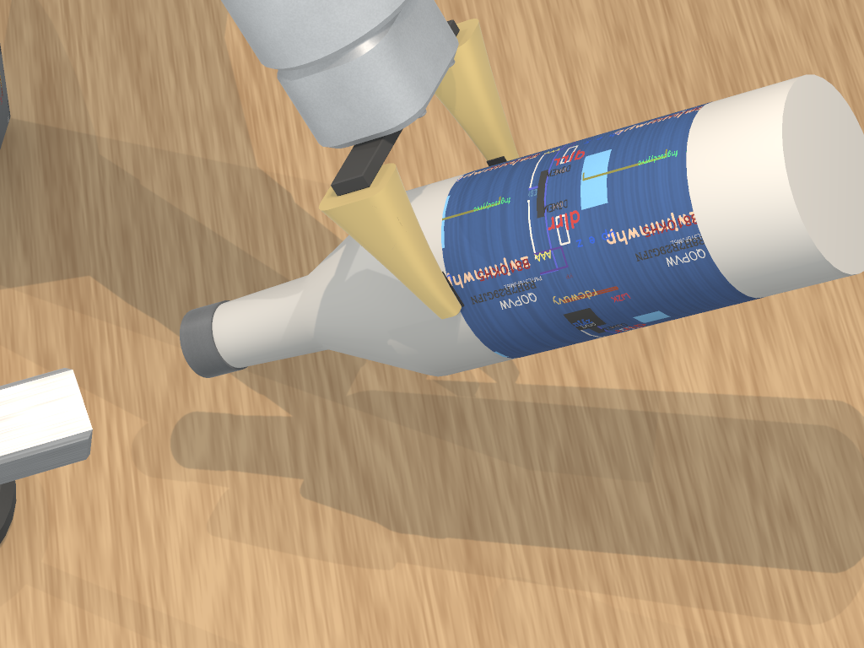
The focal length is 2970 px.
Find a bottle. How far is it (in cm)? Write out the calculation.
Position in the image: (584, 242)
Edge pixels: (503, 163), (549, 350)
Apparent span = sqrt((549 - 503)^2 + (350 - 163)^2) = 193 px
Physical span ≈ 7.5 cm
Depth = focal length * physical span / apparent span = 2970 * 7.5 / 193 = 115.4 cm
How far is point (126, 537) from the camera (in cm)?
130.6
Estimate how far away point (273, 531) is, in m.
1.31
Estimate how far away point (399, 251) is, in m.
1.11
